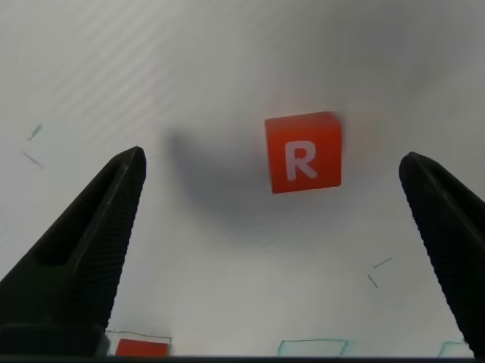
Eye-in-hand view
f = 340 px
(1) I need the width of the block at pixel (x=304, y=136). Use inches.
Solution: Roughly 1.2 inches.
